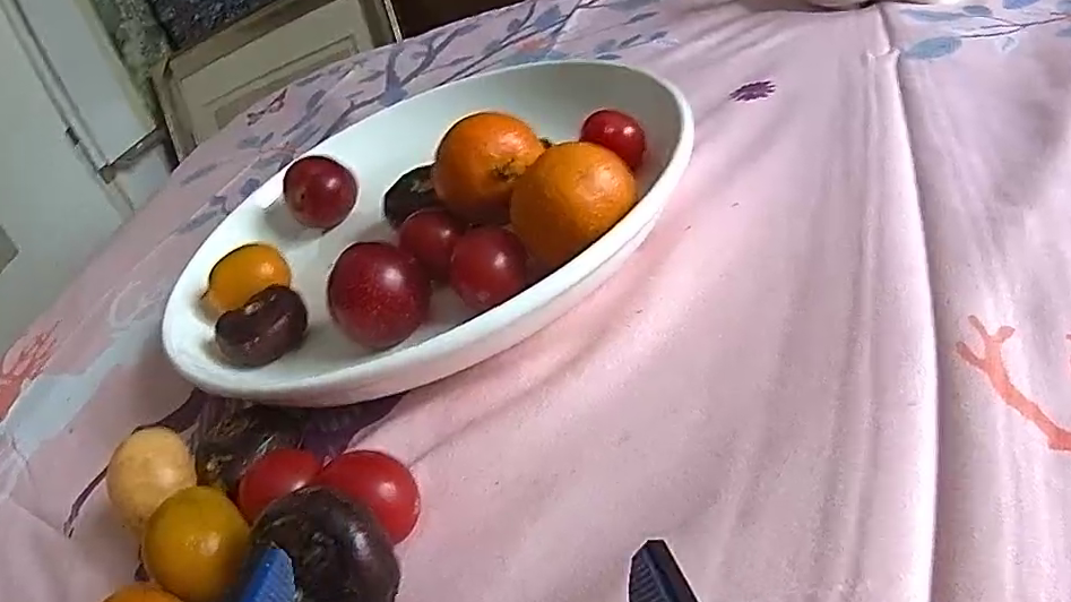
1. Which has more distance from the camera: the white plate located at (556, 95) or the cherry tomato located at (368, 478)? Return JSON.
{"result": "white plate"}
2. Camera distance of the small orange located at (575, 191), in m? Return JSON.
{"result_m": 0.223}
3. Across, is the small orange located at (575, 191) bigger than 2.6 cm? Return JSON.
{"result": true}
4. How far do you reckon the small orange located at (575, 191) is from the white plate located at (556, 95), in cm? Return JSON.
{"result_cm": 15.8}
